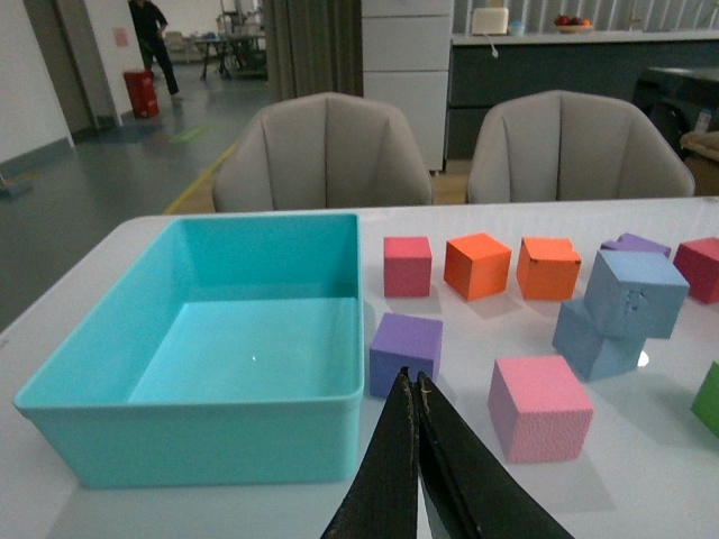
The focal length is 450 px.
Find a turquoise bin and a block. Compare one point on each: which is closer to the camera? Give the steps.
Turquoise bin: pixel (214, 371), depth ≈ 46.8 cm
Block: pixel (540, 407), depth ≈ 33.0 cm
Compare the depths: 33.0 < 46.8
Closer: block
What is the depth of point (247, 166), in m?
0.93
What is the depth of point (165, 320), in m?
0.51
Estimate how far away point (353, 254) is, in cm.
57.1
